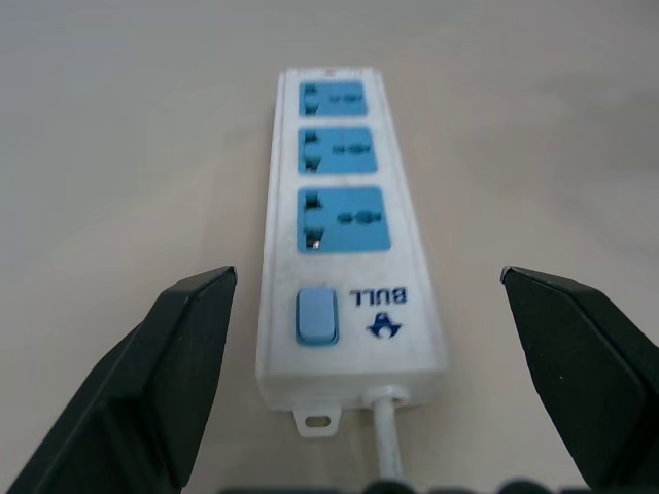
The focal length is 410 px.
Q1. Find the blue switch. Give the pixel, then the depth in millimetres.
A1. 316,314, 117 mm

